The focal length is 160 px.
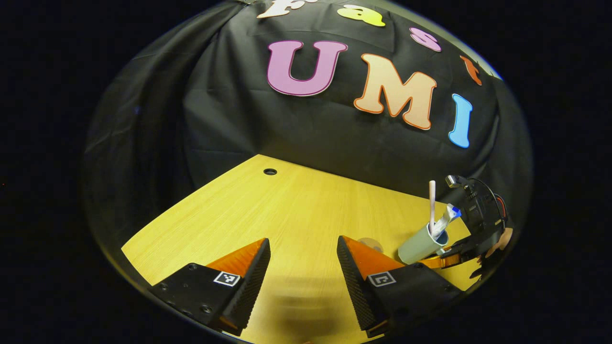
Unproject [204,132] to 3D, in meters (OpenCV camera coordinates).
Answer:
(-0.448, -0.212, 0.553)

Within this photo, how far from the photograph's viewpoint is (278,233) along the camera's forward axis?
0.33 m

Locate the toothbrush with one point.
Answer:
(432, 205)

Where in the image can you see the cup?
(420, 245)

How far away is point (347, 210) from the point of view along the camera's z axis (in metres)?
0.47

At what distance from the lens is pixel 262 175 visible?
21.40 inches

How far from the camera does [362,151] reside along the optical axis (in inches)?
23.37

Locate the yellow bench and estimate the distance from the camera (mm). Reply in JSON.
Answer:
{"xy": [296, 210], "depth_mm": 421}

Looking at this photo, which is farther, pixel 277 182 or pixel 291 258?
pixel 277 182

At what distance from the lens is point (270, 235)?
1.052 feet

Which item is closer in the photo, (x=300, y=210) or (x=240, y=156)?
(x=300, y=210)

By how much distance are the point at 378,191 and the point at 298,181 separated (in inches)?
14.44

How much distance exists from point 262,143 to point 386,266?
0.64 m

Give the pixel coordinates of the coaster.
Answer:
(368, 244)

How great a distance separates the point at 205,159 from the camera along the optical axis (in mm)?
614

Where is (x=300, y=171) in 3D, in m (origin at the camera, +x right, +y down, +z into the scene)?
(-0.018, -0.010, 0.632)

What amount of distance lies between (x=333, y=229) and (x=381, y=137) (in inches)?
17.38

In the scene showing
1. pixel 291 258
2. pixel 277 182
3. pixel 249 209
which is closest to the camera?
pixel 291 258

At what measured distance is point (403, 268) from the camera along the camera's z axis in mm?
68

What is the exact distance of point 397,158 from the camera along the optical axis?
581mm

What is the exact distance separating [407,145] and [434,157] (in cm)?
18.8
